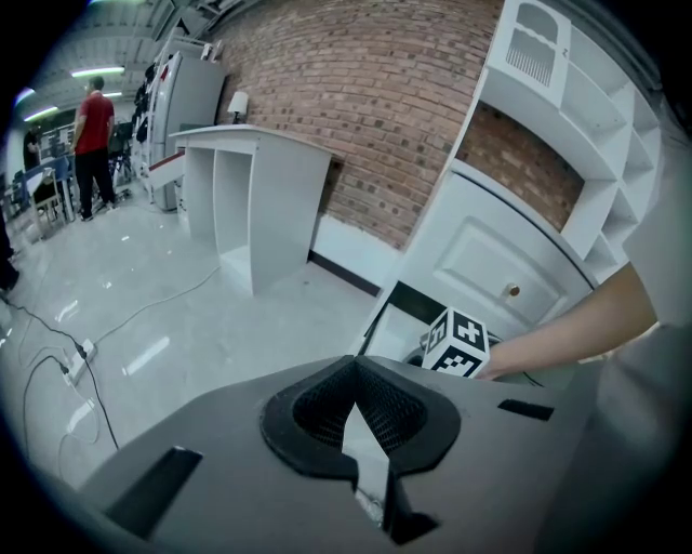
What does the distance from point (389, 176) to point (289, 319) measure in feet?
2.98

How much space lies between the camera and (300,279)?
0.98m

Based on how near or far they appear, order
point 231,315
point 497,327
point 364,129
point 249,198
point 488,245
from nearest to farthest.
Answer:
point 488,245
point 497,327
point 249,198
point 231,315
point 364,129

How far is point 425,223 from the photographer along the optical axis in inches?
10.35

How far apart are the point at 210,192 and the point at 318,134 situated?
0.84 metres

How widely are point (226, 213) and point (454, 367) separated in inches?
41.03

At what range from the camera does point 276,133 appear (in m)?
0.42

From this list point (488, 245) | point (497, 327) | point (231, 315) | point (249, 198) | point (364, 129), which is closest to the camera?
point (488, 245)

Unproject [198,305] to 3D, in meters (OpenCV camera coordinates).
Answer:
(-0.703, 0.139, 0.595)

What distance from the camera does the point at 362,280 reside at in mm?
1090

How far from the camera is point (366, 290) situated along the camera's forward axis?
1.10 metres

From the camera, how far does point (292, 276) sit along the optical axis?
3.220 feet

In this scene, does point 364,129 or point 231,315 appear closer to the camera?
point 231,315

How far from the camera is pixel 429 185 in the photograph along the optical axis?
2.450 ft

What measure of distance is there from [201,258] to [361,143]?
1.17 meters

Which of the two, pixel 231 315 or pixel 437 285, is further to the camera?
pixel 231 315

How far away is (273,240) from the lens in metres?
0.72

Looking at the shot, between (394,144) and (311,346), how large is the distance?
1.08 meters

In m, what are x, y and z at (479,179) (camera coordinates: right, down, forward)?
(0.198, -0.148, 0.190)

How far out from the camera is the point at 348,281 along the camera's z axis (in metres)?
1.12

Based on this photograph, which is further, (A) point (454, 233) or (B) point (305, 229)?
(B) point (305, 229)

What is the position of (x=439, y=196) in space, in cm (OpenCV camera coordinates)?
(14.6, -12.9, 23.3)

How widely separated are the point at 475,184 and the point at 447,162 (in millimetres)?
391
